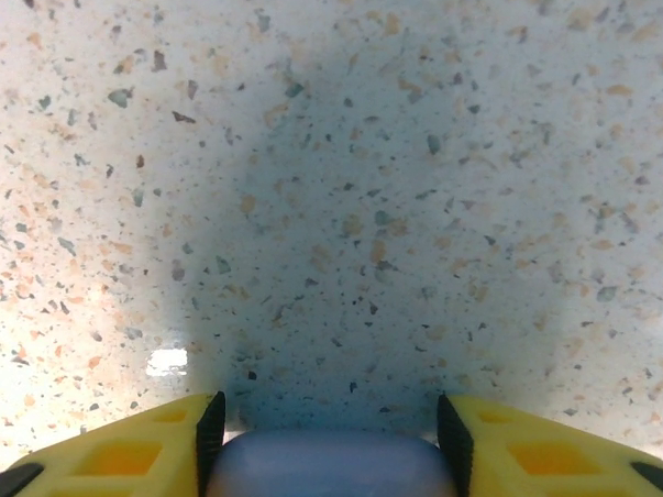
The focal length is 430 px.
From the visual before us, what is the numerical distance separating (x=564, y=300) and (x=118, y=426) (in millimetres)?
86

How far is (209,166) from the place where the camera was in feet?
0.264

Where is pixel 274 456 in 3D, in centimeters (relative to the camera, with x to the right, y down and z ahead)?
(-1.0, 3.7, 7.5)

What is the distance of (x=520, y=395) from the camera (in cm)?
9.0

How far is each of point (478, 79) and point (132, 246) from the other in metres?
0.072

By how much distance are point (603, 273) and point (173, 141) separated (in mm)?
84

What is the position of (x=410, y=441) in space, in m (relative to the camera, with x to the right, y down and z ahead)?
(0.015, 0.036, 0.080)

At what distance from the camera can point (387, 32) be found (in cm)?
7.2

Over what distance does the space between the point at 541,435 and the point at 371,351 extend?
0.034 meters

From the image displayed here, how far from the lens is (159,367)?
94mm

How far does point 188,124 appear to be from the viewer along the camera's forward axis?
0.079 meters

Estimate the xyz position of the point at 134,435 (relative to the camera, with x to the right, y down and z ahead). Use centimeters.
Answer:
(-3.3, 3.1, 7.0)

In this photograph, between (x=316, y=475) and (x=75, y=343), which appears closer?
(x=316, y=475)

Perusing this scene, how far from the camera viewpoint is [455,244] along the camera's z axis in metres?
0.082

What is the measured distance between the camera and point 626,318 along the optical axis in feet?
0.273

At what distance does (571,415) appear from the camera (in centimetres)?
9.0

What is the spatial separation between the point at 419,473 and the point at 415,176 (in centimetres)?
5.2

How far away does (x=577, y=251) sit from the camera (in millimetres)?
80

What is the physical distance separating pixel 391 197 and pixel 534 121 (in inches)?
1.08
